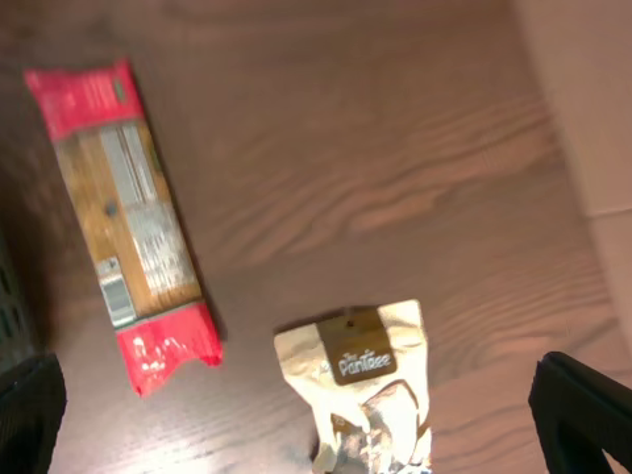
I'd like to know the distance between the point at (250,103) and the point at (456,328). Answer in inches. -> Best guess: 12.8 inches.
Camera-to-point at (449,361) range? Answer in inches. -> About 18.0 inches.
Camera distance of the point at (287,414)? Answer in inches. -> It's roughly 16.9 inches from the lens.
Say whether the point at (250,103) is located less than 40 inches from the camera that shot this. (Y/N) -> Y
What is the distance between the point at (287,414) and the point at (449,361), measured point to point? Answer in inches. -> About 7.1 inches.
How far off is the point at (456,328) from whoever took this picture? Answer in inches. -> That's 18.2 inches.
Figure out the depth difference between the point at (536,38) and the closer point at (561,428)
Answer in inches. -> That's about 15.7 inches.
